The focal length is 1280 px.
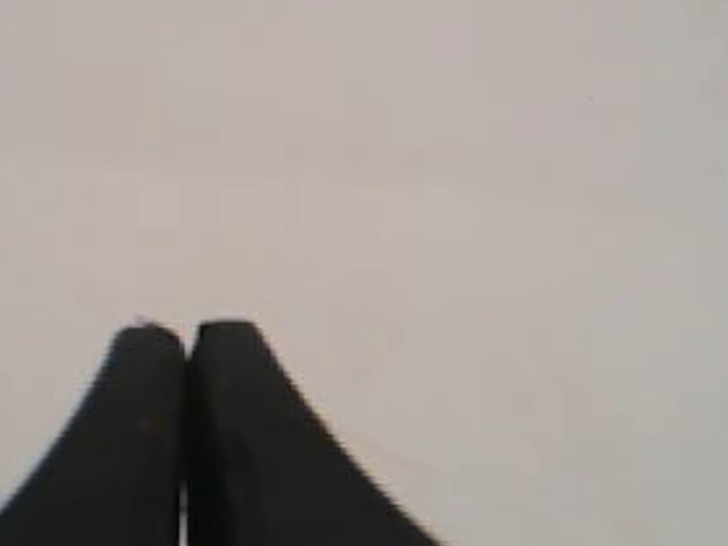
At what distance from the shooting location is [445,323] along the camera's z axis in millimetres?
438

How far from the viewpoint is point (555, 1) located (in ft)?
2.13

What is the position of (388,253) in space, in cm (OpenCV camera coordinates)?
(0.9, -0.7, 46.7)

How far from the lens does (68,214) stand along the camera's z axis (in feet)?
1.54

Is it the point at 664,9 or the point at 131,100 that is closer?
the point at 131,100

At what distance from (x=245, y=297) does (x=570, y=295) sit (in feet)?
0.36

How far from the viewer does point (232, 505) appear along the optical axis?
86 millimetres

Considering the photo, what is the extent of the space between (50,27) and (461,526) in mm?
338

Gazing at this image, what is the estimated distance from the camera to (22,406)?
15.22 inches

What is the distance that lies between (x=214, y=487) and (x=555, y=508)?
0.962 feet

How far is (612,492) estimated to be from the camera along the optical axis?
38.3cm

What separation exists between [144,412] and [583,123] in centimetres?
47.5

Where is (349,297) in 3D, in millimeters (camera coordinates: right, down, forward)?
(-5, 8, 445)

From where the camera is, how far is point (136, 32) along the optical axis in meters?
0.60

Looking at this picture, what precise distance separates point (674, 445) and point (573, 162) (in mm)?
158

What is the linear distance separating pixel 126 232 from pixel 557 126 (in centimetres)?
19.3

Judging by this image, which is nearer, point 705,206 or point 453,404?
point 453,404

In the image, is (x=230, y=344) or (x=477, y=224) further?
(x=477, y=224)

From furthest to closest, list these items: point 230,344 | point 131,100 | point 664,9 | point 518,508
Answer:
1. point 664,9
2. point 131,100
3. point 518,508
4. point 230,344

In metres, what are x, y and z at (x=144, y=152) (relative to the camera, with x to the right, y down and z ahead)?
(-0.088, -0.048, 0.509)

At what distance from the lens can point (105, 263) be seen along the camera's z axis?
448 millimetres

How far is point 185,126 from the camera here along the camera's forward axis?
0.53m

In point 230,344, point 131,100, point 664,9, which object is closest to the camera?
point 230,344
